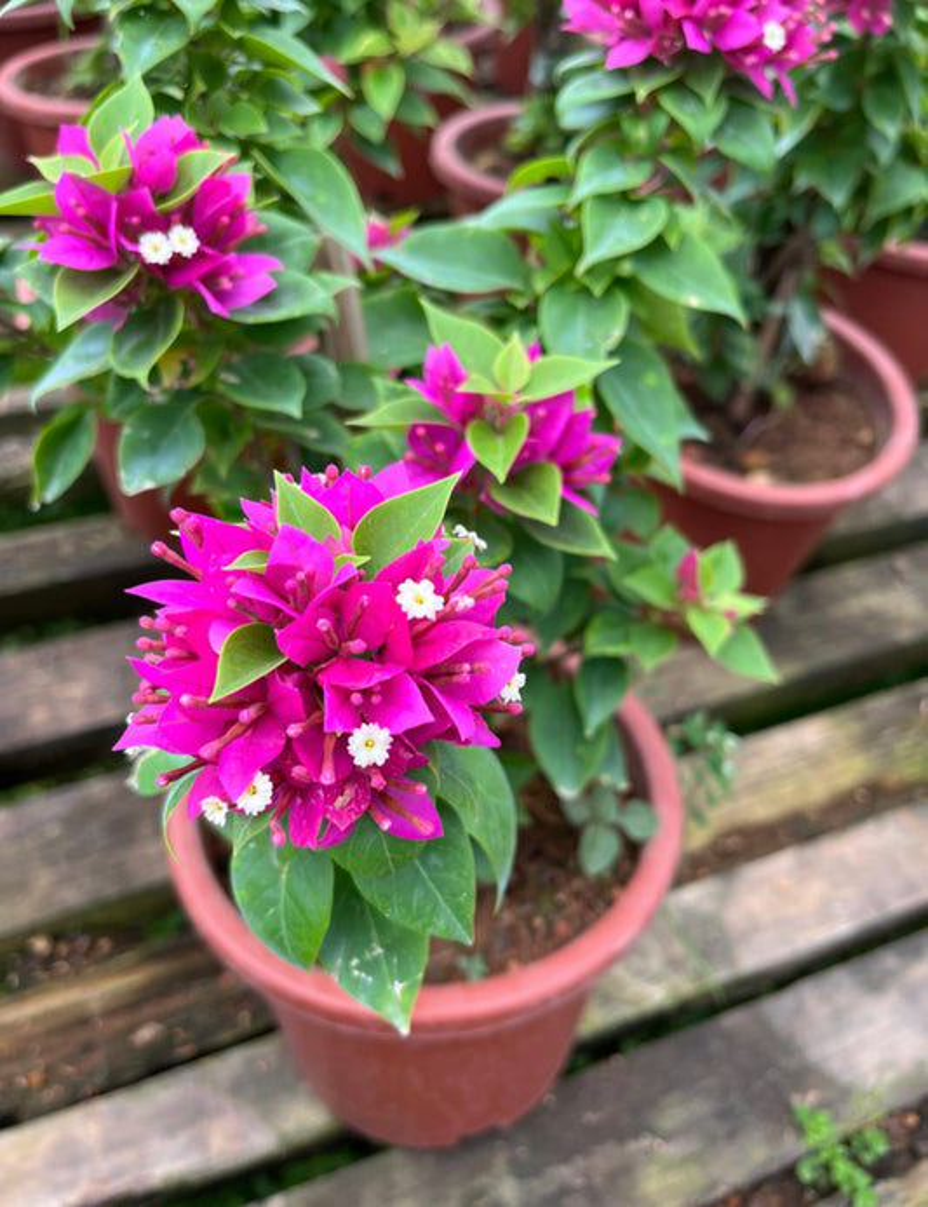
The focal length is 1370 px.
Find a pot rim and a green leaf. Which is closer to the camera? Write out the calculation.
Pot rim: pixel (472, 991), depth ≈ 52.5 cm
Green leaf: pixel (481, 802), depth ≈ 43.1 cm
Depths: 43.1 < 52.5
Closer to the camera: green leaf
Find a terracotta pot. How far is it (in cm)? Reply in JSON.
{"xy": [451, 1023], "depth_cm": 51.9}
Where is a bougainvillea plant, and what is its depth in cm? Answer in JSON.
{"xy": [564, 544], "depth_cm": 46.0}
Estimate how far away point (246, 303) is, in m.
0.442
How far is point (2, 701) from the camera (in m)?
0.714
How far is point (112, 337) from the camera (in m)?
0.447
